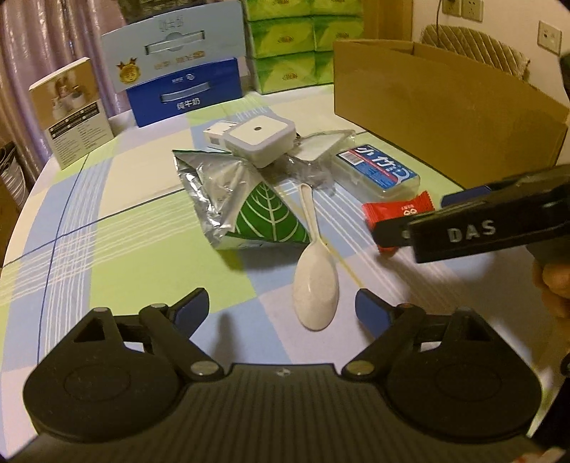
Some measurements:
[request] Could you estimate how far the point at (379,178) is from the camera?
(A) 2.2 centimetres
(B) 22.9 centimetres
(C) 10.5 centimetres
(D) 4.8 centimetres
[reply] B
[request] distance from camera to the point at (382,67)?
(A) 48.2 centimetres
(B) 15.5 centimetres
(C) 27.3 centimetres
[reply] C
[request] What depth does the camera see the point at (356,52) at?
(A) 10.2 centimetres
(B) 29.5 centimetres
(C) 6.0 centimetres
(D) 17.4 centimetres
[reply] B
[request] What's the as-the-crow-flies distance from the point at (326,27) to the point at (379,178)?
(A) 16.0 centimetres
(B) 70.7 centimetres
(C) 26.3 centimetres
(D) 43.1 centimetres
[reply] D
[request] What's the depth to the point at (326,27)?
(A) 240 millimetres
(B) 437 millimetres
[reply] B
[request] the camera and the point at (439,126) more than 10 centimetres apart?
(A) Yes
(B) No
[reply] A
